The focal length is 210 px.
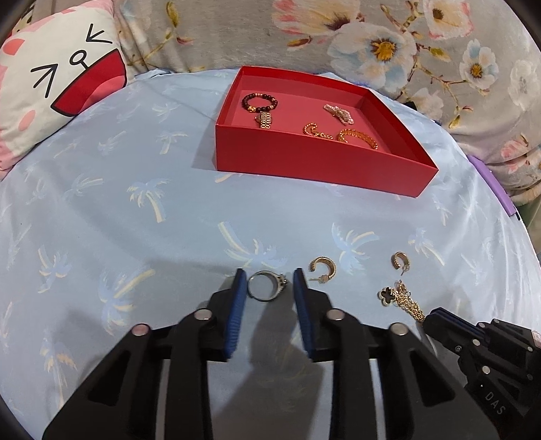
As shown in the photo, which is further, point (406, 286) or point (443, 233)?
point (443, 233)

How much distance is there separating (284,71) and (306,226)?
299mm

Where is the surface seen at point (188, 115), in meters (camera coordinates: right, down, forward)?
(-0.112, -0.144, 0.252)

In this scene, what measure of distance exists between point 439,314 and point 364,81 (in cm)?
52.7

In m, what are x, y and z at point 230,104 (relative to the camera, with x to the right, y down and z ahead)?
(-0.046, -0.134, 0.219)

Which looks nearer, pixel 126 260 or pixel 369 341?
pixel 369 341

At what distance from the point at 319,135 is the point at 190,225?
20.3 cm

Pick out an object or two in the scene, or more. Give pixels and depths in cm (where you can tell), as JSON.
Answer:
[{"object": "silver ring", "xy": [267, 288]}, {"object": "palm-print cloth", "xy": [130, 202], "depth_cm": 15.1}, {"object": "red box", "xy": [303, 167], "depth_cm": 18.9}, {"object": "cat-face pillow", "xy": [60, 84]}, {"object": "dark bead bracelet", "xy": [260, 102]}]

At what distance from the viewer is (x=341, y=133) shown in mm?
266

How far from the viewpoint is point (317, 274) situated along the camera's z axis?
0.457 ft

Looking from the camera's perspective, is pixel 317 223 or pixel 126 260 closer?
pixel 126 260

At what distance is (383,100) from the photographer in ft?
1.256

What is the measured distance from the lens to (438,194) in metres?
0.242

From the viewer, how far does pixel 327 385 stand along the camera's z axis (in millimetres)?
92

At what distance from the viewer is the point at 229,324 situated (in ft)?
0.247

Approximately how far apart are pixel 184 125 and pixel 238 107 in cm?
9.0

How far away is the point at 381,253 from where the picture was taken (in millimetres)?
159

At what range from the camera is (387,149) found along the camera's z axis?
278 millimetres
